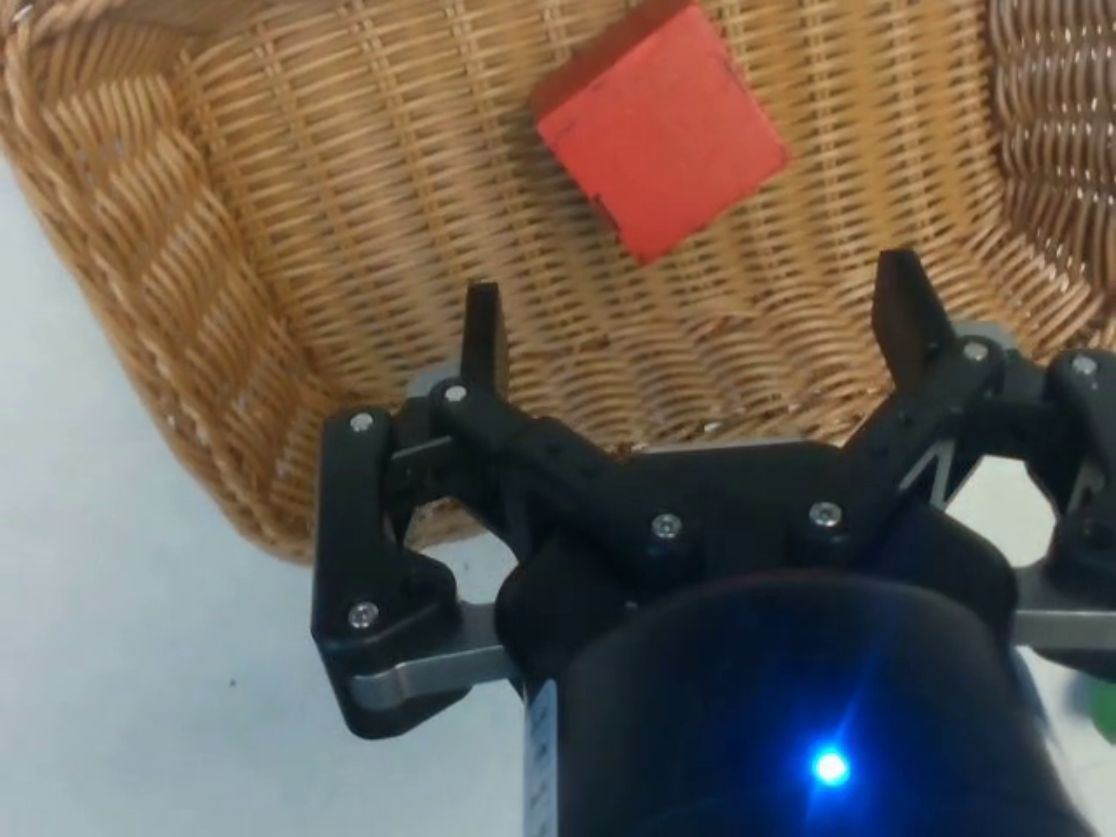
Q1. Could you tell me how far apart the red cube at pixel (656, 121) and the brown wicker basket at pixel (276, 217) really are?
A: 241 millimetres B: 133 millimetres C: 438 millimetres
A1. B

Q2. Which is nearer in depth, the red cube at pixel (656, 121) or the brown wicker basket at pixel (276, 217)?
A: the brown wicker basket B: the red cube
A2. B

